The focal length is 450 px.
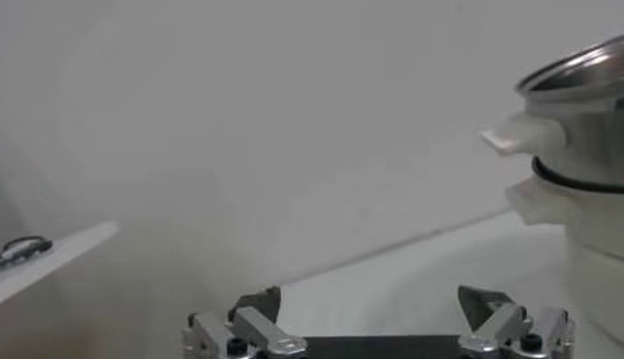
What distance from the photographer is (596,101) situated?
0.851 feet

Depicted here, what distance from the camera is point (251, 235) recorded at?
2.451 feet

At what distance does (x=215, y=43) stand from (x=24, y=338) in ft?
2.14

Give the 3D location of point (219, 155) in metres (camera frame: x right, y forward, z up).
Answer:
(-0.146, 0.723, 0.037)

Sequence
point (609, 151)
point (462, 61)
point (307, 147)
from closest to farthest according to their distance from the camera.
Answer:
point (609, 151)
point (462, 61)
point (307, 147)

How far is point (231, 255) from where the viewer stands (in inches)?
29.94

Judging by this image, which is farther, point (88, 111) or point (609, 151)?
point (88, 111)

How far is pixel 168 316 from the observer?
80.4 centimetres

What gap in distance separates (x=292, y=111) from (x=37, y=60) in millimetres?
409

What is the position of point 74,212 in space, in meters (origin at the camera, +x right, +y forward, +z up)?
(-0.400, 0.780, -0.056)

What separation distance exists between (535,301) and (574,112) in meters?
0.24

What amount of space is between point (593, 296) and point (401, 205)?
0.38m

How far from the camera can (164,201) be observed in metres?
0.75

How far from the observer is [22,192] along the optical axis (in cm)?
78.5

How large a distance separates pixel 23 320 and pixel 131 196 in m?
0.34

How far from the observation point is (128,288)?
2.625 feet

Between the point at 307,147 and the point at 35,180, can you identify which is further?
the point at 35,180

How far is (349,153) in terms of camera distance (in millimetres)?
694

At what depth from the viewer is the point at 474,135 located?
0.66 m

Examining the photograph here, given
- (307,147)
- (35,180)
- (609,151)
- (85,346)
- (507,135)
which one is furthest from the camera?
(85,346)

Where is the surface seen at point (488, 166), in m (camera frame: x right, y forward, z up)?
(0.274, 0.669, 0.020)

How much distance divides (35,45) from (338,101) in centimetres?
47.8

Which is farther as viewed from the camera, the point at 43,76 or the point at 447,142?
the point at 43,76
